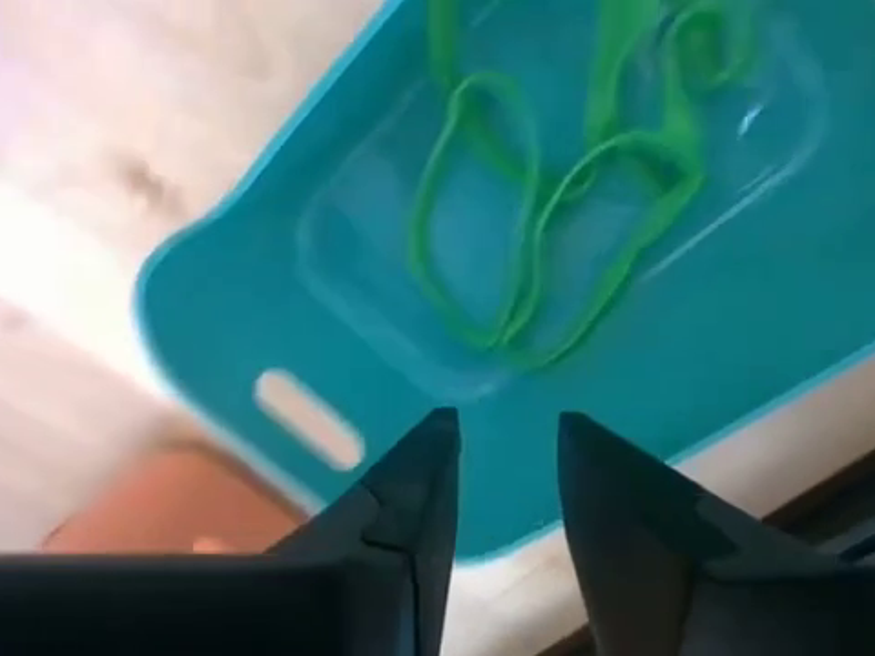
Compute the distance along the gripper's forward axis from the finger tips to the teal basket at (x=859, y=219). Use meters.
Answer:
0.026 meters
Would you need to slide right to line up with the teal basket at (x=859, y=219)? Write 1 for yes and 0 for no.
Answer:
1
